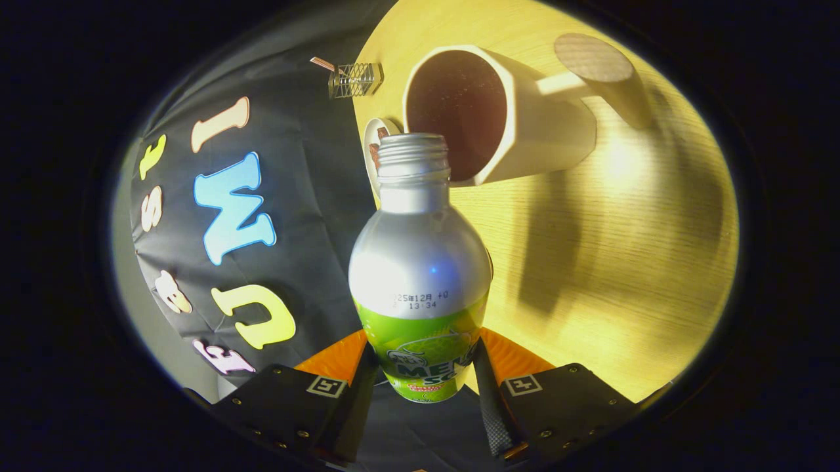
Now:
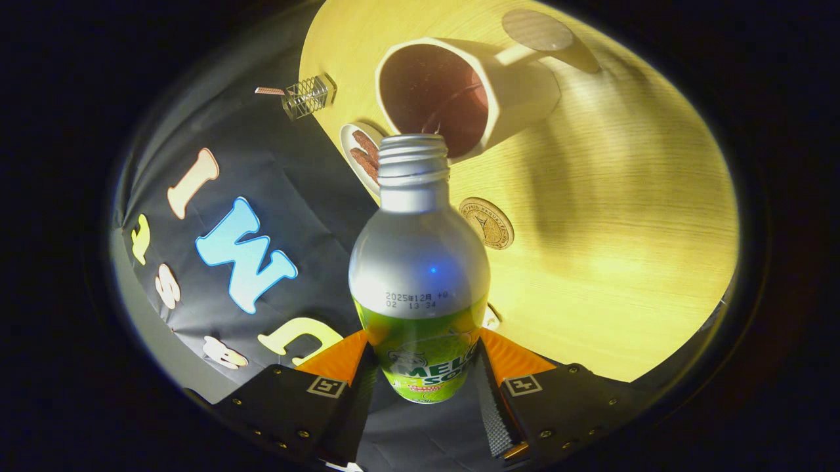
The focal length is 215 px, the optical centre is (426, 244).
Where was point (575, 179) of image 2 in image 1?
[573, 242]
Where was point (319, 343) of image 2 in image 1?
[268, 316]
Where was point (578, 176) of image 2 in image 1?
[577, 240]
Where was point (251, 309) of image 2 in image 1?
[216, 260]
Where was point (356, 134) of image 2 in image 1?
[380, 130]
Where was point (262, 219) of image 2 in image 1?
[264, 180]
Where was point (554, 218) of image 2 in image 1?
[538, 276]
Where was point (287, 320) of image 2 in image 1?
[246, 283]
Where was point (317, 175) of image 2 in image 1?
[333, 157]
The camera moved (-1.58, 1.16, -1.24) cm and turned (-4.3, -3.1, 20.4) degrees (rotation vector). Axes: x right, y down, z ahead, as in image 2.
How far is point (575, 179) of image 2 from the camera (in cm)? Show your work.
Same point in image 1: (573, 242)
Lens distortion: too large to triangulate
Depth by eye: about 16.8 cm
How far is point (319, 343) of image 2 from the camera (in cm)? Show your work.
Same point in image 1: (268, 316)
Lens distortion: too large to triangulate
Depth by eye: about 63.9 cm
